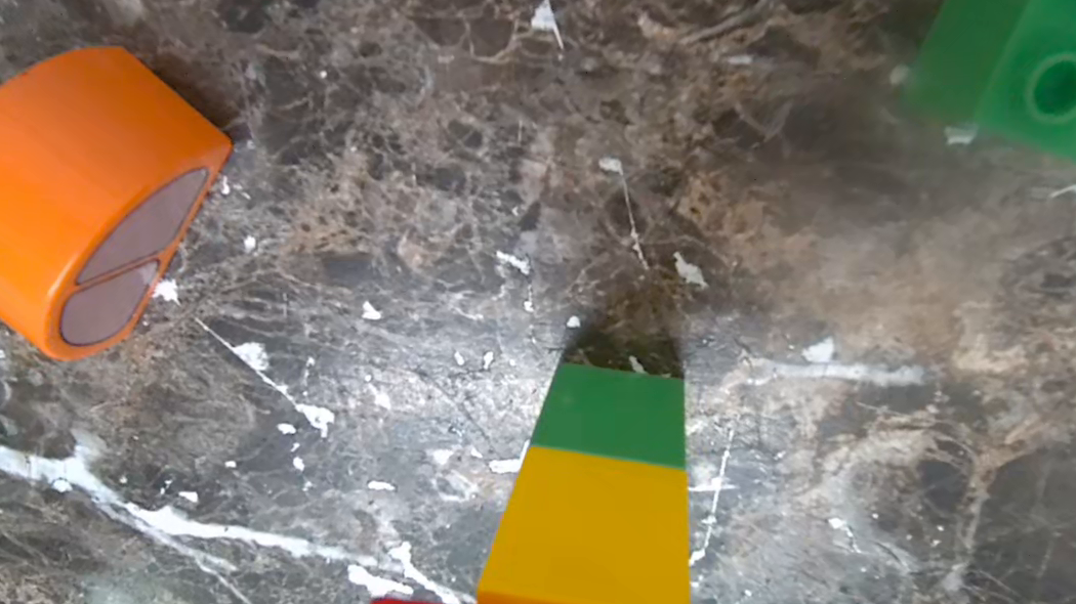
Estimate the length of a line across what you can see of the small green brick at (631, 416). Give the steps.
Real size: about 3.1 cm
Endpoints: (544, 403), (684, 424)
Apparent size = sqrt((684 - 544)^2 + (424 - 403)^2) = 142 px
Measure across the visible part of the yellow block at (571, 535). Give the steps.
Real size: about 3.2 cm
Endpoints: (500, 527), (687, 548)
Apparent size = sqrt((687 - 500)^2 + (548 - 527)^2) = 188 px
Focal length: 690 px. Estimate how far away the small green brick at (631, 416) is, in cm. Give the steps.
Depth = focal length * real size / apparent size = 690 * 3.1 / 142 = 15.1 cm
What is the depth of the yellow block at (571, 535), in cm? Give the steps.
Depth = focal length * real size / apparent size = 690 * 3.2 / 188 = 11.7 cm
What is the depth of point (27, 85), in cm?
13.7
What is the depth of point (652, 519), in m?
0.122
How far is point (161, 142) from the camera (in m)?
0.147
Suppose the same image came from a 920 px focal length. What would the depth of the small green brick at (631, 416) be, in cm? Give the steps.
Depth = focal length * real size / apparent size = 920 * 3.1 / 142 = 20.1 cm
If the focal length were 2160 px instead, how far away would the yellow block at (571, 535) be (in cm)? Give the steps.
Depth = focal length * real size / apparent size = 2160 * 3.2 / 188 = 36.8 cm
